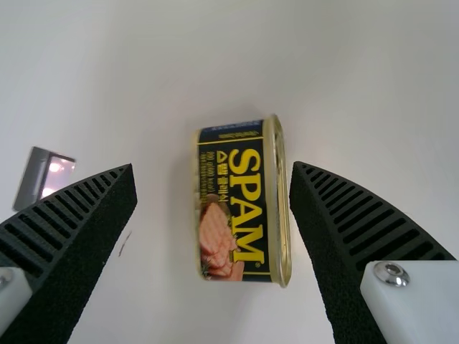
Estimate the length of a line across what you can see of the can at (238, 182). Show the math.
True size ≈ 9.0 cm
Edges: (235, 123), (245, 280)
Size in pixels = √((245 − 235)² + (280 − 123)²) = 157 px
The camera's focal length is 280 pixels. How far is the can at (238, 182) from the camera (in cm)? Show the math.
Depth = focal length × true size / size in pixels = 280 × 9.0 / 157 = 16.1 cm
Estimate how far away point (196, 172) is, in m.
0.169
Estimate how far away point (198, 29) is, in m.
0.246
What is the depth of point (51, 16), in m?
0.286
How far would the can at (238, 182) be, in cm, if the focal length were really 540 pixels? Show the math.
Depth = focal length × true size / size in pixels = 540 × 9.0 / 157 = 31.0 cm
